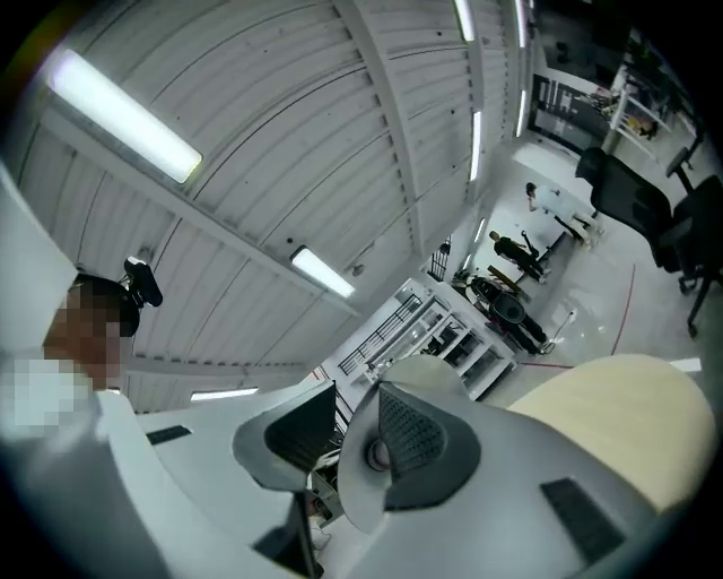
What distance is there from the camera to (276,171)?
1199 millimetres

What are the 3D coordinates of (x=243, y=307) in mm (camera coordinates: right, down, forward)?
(-1404, 131, 1881)

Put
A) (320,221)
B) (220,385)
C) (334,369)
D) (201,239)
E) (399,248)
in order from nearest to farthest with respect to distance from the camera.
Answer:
1. (201,239)
2. (320,221)
3. (220,385)
4. (399,248)
5. (334,369)

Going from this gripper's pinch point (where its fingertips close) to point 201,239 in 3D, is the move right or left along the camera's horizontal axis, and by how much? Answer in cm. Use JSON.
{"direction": "left", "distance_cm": 133.3}

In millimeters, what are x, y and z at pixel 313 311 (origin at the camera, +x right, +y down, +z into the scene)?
(-761, 263, 2888)

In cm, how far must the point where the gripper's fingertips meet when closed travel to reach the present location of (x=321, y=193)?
191.5

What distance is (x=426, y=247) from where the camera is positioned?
377.4 centimetres

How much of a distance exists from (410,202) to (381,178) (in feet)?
2.465

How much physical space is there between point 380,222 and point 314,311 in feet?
5.947

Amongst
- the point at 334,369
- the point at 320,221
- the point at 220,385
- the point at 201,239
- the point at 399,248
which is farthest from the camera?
the point at 334,369

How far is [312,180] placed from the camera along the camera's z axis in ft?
4.770

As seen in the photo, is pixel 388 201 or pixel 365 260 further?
pixel 365 260

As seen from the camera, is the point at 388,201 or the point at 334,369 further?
the point at 334,369

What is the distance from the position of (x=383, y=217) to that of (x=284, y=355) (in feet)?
10.235

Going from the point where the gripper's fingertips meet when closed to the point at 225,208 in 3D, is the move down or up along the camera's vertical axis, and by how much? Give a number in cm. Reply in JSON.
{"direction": "up", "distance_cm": 78.4}

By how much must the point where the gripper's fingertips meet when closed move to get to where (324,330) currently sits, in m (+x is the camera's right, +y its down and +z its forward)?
(-0.696, 0.682, 3.472)

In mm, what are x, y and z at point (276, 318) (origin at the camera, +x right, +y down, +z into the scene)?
(-1210, 327, 2397)

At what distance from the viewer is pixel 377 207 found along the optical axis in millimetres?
2236

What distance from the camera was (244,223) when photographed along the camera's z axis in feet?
4.333

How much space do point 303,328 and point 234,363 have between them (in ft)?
4.372

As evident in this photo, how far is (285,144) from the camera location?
1081 mm

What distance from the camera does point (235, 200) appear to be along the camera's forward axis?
1.145 m

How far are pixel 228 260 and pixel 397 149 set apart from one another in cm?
225.5

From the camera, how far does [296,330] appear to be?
2.927 m

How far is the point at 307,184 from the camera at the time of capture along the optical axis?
1.461 m

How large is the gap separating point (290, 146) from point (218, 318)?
6.489 ft

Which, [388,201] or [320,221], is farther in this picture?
[388,201]
